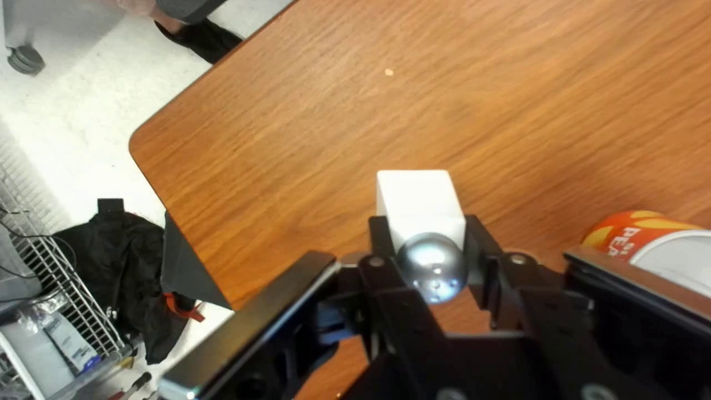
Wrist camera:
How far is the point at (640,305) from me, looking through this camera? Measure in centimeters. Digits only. 10.4
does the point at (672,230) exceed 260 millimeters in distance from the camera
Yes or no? no
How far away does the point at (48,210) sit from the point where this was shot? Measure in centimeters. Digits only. 119.4
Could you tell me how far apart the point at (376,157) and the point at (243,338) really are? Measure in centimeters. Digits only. 18.4
